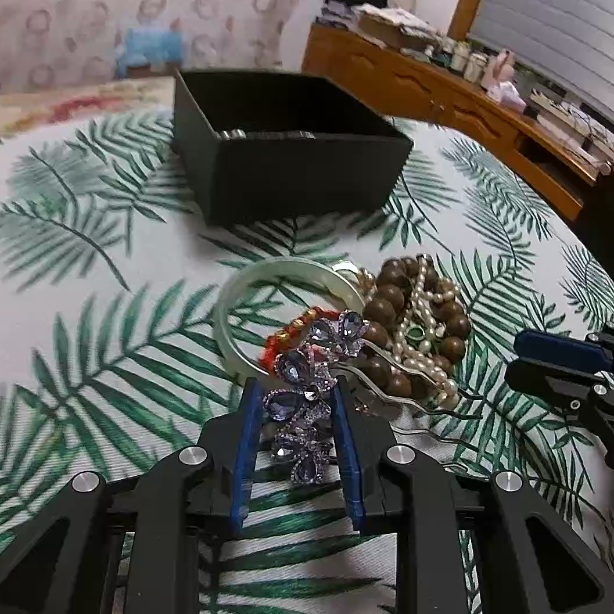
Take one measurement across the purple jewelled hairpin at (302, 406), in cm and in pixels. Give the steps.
Actual size ≈ 5.4 cm
Endpoints: (286, 463), (328, 319)
Size in pixels = √((328 − 286)² + (463 − 319)²) = 150 px
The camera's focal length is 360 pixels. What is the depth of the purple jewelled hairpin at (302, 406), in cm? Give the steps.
Depth = focal length × actual size ÷ size in pixels = 360 × 5.4 ÷ 150 = 13.0 cm
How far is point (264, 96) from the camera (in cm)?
25.5
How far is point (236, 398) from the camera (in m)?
0.14
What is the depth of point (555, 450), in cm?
14.6
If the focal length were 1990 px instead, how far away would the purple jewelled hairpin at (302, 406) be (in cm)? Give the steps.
Depth = focal length × actual size ÷ size in pixels = 1990 × 5.4 ÷ 150 = 71.6 cm
